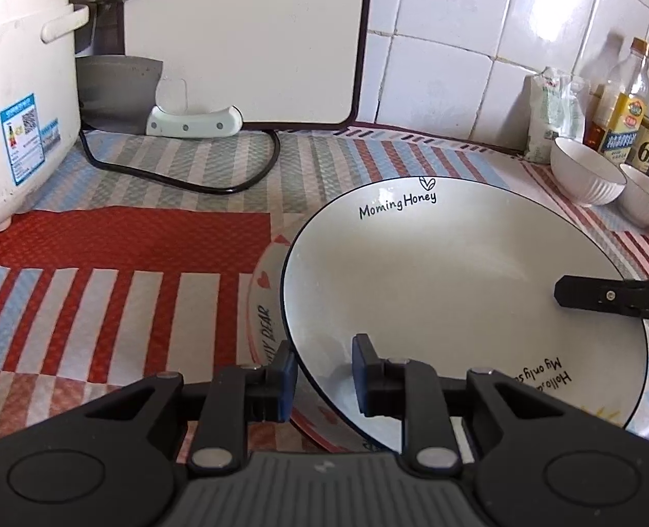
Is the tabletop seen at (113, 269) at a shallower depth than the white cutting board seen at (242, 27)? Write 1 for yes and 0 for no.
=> 1
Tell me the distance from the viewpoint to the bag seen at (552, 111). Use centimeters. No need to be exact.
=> Estimated at 45 cm.
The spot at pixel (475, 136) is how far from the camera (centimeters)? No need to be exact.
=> That's 51 cm.
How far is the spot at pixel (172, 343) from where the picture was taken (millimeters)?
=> About 207 mm from the camera.
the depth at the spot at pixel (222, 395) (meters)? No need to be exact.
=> Somewhere near 0.08 m.
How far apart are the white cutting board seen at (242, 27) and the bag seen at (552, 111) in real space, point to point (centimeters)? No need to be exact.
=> Around 43 cm, point to point.
